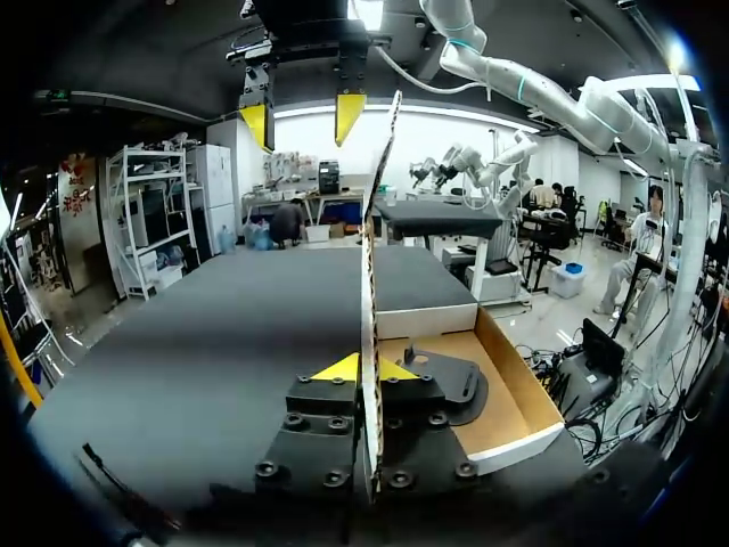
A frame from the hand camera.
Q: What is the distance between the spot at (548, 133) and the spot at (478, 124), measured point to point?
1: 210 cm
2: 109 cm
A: 1: 210 cm
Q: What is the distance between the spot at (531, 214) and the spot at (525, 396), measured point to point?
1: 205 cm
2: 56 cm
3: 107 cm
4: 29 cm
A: 1: 205 cm
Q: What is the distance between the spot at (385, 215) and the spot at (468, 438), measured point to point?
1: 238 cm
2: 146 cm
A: 2: 146 cm
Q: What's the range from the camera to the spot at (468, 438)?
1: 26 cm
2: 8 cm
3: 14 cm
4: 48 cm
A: 3: 14 cm
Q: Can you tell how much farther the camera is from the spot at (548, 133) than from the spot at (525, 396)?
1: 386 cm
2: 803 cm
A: 1: 386 cm
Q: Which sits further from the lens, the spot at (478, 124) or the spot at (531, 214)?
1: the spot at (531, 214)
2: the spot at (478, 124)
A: 2: the spot at (478, 124)
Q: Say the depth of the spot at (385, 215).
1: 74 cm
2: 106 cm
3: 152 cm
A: 3: 152 cm
